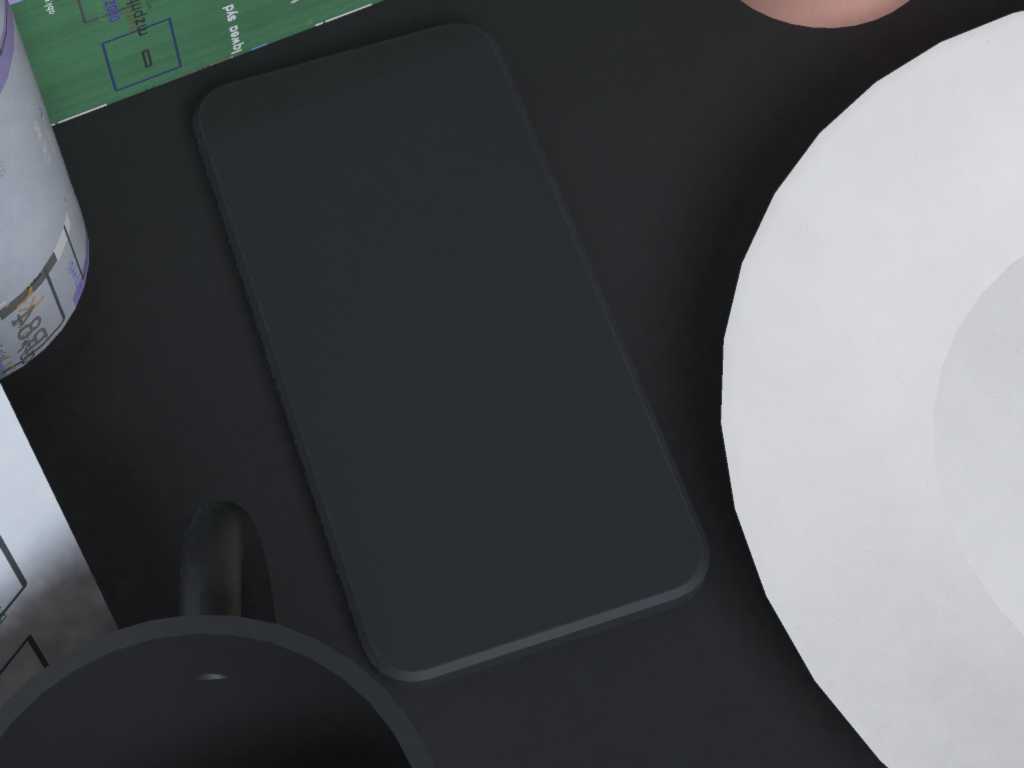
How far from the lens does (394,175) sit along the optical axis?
0.458 metres

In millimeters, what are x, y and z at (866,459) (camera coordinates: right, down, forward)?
(75, 16, 424)

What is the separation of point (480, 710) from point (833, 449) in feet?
0.303

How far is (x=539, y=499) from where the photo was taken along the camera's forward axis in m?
0.421

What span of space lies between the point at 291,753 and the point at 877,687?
0.119 m

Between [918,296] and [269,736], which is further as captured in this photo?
[918,296]

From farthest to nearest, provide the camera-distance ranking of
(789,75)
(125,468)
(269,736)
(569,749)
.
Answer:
1. (789,75)
2. (125,468)
3. (569,749)
4. (269,736)

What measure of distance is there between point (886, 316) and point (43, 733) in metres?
0.218

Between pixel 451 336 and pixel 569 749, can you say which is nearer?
pixel 569 749

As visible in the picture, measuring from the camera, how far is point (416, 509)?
0.420 m

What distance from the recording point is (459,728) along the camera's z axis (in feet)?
1.333

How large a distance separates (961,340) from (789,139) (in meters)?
0.066

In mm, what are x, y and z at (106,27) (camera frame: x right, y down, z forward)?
(-92, -81, 453)

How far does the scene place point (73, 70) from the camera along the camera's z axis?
1.509ft

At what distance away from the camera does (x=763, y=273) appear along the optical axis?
431 mm

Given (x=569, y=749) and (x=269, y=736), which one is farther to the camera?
(x=569, y=749)

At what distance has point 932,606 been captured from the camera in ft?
1.343

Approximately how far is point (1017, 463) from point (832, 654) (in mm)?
70

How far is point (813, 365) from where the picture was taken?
0.428m

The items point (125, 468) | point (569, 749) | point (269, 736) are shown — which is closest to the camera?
point (269, 736)

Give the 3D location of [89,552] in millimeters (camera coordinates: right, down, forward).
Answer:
(-90, 36, 424)

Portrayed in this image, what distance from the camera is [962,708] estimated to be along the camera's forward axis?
39.4cm

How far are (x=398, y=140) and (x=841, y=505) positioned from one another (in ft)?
0.440
